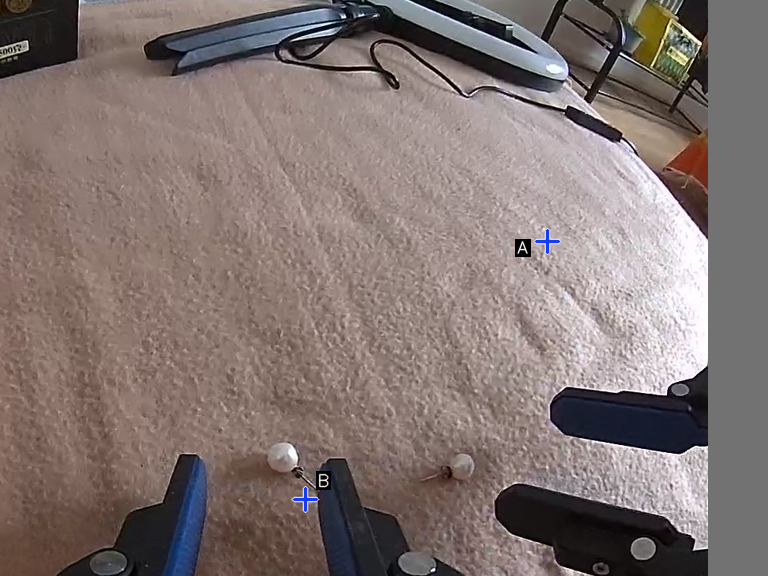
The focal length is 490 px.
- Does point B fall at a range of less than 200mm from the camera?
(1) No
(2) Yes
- (2)
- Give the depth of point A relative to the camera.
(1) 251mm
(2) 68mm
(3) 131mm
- (1)
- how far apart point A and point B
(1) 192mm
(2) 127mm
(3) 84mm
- (1)
